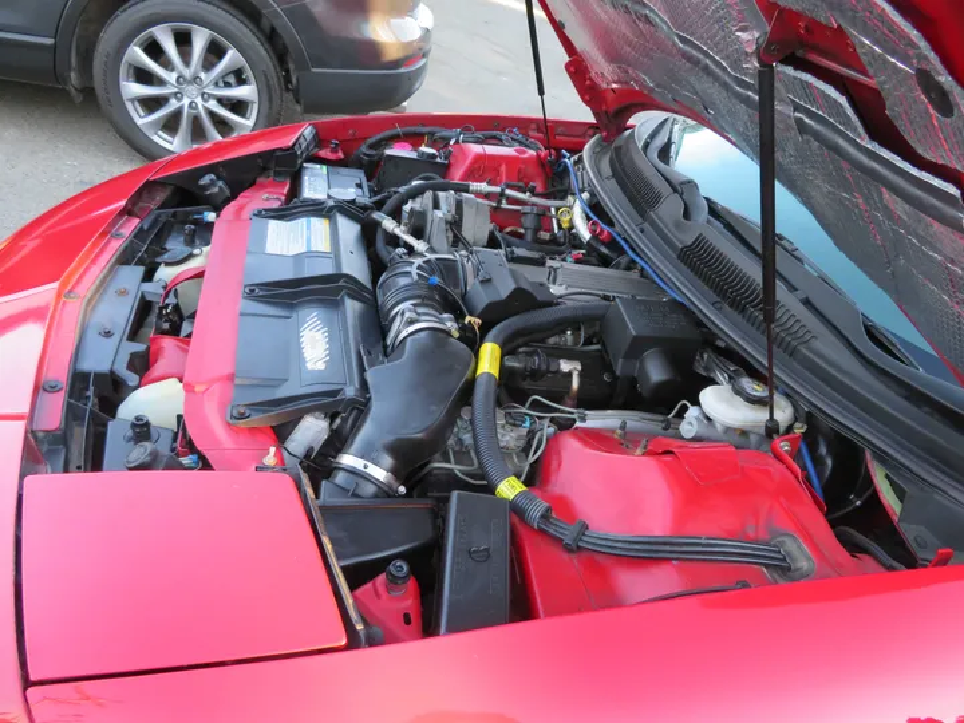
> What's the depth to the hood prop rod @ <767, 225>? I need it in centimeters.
Measured from the camera, the hood prop rod @ <767, 225> is 134.6 cm away.
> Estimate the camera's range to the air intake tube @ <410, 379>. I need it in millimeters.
Relative to the camera, the air intake tube @ <410, 379> sits at a depth of 1481 mm.
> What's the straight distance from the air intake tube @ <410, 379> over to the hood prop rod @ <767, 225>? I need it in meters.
From the air intake tube @ <410, 379> to the hood prop rod @ <767, 225> it is 0.508 m.
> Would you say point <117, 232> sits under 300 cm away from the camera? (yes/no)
Yes.
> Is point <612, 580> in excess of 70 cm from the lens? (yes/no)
Yes.
